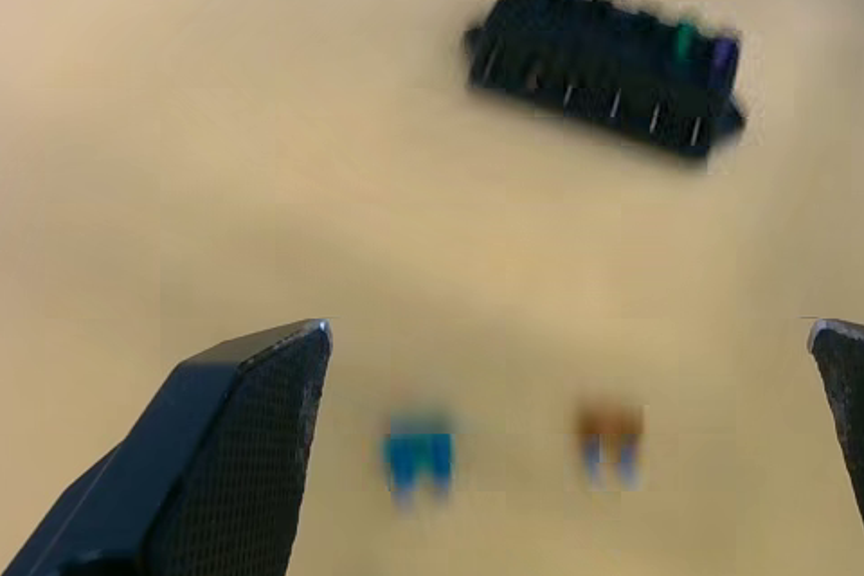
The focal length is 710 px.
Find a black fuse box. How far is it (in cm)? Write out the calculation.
Position in the image: (647, 78)
Opposite edges: (477, 26), (732, 103)
Size in the image = √((732 − 477)² + (103 − 26)²) = 266 px
Real size ≈ 9.3 cm
Depth = focal length × real size ÷ size in the image = 710 × 9.3 ÷ 266 = 24.8 cm
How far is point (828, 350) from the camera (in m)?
0.097
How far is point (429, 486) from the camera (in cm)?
18.6
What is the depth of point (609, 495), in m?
0.189
